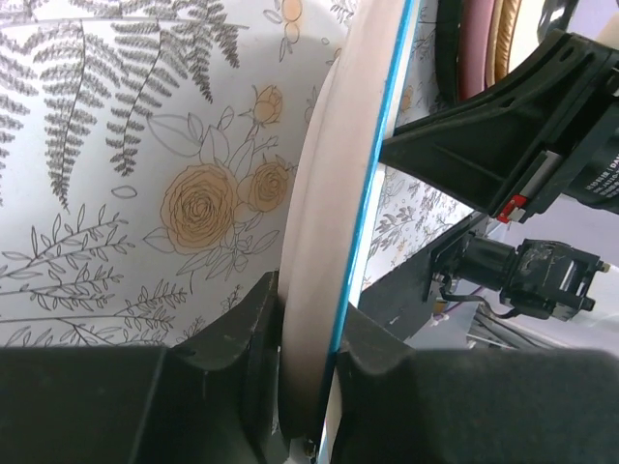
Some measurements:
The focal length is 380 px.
Measure how far pixel x=301, y=279 and pixel x=55, y=204 are from each other. Measure in centimetres. A rough figure will do. Answer: approx 9 centimetres
Where along the depth axis is pixel x=55, y=204, counting from the camera in centimetres? A rough figure will do. Answer: Estimated at 12 centimetres.
30 centimetres — is pixel x=42, y=299 closer than that to the camera? Answer: yes
What's the camera's distance to pixel x=111, y=113 in centimetres? A rough figure will do. Answer: 13 centimetres from the camera.
